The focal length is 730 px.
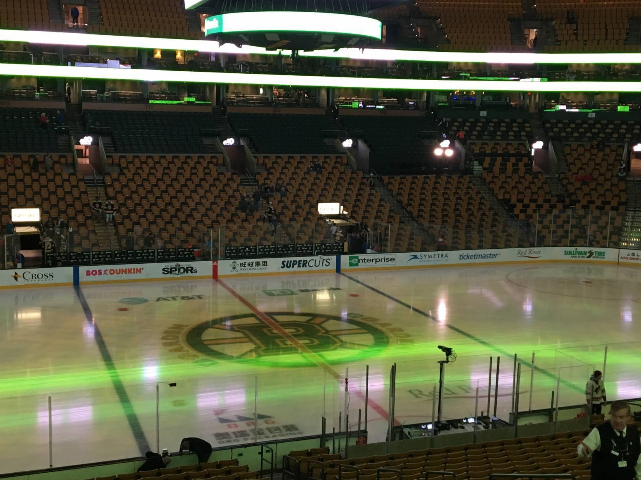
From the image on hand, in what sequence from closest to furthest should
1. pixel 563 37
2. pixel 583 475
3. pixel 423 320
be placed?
pixel 583 475 → pixel 423 320 → pixel 563 37

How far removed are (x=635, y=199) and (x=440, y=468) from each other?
29300 mm

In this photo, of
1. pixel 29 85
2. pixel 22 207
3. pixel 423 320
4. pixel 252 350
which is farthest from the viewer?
pixel 29 85

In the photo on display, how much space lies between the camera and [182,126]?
34.1m

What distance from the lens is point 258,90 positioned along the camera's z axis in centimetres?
3924

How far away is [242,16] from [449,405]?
8032 mm

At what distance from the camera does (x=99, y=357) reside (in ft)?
53.5

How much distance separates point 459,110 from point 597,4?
10.6 m

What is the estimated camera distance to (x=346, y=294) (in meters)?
24.1

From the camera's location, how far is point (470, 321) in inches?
806

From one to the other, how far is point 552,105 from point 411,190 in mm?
14354

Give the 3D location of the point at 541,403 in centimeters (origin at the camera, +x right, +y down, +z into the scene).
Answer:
(388, 288, 1308)

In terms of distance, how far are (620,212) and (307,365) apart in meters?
21.9

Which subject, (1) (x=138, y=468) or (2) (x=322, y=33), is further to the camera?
(2) (x=322, y=33)

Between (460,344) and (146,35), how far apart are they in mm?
19940

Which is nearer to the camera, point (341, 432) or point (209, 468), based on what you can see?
point (209, 468)

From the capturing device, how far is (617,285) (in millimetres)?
26567

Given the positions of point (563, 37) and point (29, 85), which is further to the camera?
point (563, 37)

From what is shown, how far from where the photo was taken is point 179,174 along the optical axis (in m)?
30.5

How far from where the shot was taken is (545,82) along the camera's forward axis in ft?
124

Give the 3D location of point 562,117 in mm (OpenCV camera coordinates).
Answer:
(13545, -6905, 41490)

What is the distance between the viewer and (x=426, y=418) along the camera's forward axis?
1288 cm

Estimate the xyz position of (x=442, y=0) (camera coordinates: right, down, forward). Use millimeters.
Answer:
(7092, -14038, 42845)
